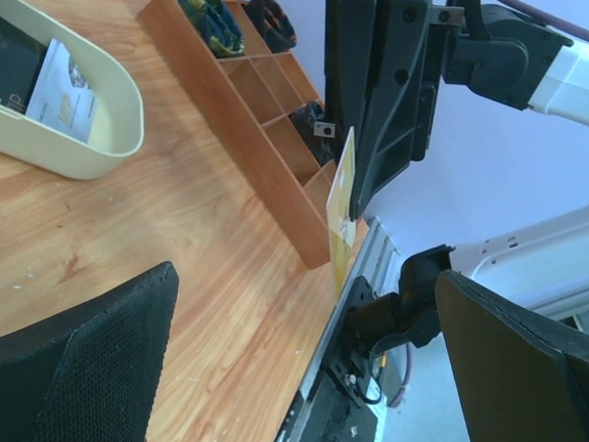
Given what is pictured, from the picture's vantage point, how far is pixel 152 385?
12.7cm

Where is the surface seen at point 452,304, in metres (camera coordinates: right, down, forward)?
(0.047, 0.025, 0.130)

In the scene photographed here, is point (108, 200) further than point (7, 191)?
Yes

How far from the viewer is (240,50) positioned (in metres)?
0.521

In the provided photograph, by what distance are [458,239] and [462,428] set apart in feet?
1.044

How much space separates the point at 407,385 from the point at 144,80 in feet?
1.611

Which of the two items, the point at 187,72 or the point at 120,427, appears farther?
the point at 187,72

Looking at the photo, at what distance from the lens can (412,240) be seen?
83.0cm

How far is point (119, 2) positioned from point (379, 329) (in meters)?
0.458

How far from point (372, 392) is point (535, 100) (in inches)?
13.92

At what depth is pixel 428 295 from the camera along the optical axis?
18.28 inches

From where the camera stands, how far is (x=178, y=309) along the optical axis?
0.346 metres

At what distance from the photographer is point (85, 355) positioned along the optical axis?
89mm

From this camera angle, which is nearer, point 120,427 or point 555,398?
point 555,398

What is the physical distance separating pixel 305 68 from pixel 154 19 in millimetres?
334

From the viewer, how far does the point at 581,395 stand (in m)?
0.068

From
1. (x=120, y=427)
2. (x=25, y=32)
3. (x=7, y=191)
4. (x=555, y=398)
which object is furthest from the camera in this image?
(x=25, y=32)

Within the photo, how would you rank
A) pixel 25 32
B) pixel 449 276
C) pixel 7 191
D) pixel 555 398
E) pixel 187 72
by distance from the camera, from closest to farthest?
pixel 555 398 → pixel 449 276 → pixel 7 191 → pixel 25 32 → pixel 187 72

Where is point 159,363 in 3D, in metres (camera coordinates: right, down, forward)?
(-0.040, 0.042, 0.132)

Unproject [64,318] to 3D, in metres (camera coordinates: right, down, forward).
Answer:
(-0.050, 0.021, 0.098)

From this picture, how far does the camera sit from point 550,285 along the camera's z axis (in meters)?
0.433

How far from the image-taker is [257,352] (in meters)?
0.394

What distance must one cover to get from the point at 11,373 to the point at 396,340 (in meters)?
0.477
